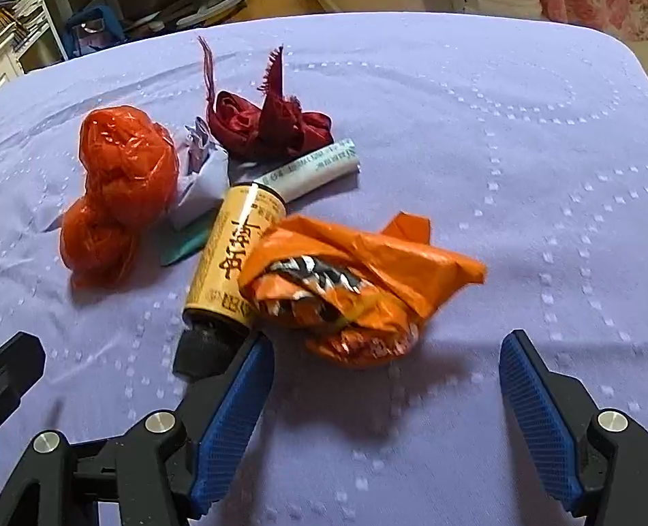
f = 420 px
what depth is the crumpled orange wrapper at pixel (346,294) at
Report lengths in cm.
About 10.2 centimeters.
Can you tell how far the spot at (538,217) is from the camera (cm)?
About 14.3 centimeters.
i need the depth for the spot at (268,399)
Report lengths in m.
About 0.126 meters.
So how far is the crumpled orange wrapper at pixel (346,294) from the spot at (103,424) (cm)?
About 10.5 centimeters.
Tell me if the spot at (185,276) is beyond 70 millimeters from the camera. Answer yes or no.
Yes.
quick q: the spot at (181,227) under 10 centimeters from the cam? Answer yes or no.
No.
